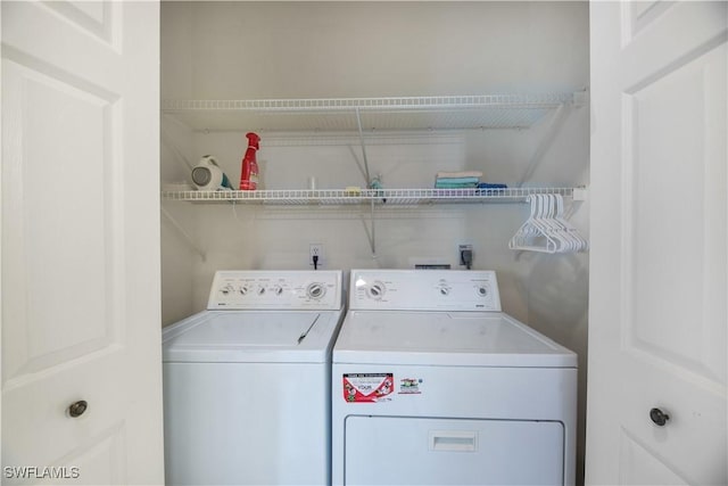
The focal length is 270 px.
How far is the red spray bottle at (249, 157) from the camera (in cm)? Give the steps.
Edge pixels: (253, 131), (247, 190)
True span ≈ 32.0 cm
Span in pixels = √((253 - 247)² + (190 - 131)²) = 59 px
Distance from the camera = focal length · true span / span in pixels = 270 · 32.0 / 59 = 146.4 cm
